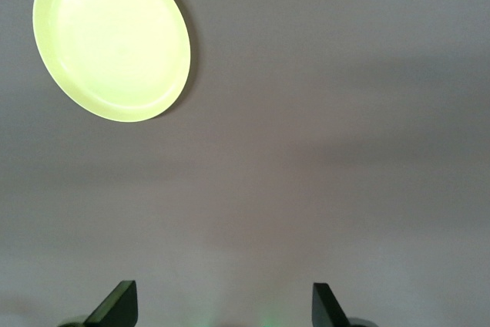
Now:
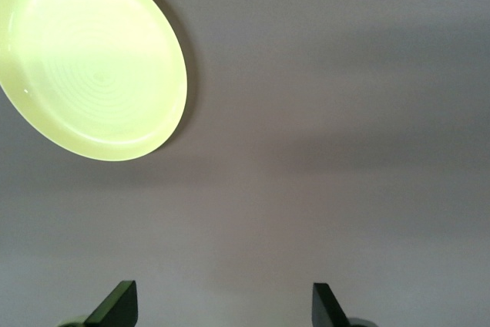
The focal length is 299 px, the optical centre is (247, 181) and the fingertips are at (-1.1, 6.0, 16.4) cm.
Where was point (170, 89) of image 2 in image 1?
[175, 69]
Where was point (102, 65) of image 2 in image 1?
[122, 44]
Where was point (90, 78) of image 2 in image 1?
[112, 52]
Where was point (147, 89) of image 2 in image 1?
[157, 68]
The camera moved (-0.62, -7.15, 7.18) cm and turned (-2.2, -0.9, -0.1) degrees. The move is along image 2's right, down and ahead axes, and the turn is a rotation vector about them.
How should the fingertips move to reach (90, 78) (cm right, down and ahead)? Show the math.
Match in image 1: (112, 52)
Lens distortion: small
Corrected for the turn = (112, 52) rotated by (2.2, 0.9, 0.1) degrees = (116, 39)
Parallax in y = 39 - 78 = -39 px
Pixels from centre = 39 - 181 = -142 px
Depth = (focal length * move down - pixels from centre * move ahead) / parallax = (299 * (-7.15) - (-142) * 7.18) / (-39) = (-2137.85 - (-1019.56)) / (-39) = -1118.29 / (-39) = 28.7 cm
Right of the camera ~ -15.3 cm
Down from the camera ~ -10.0 cm
Offset = (right, down, depth) - fingertips = (-15.3, -10.0, 28.7) - (-1.1, 6.0, 16.4) = (-14.2, -16.0, 12.3) cm
Is that point where the fingertips would close? no
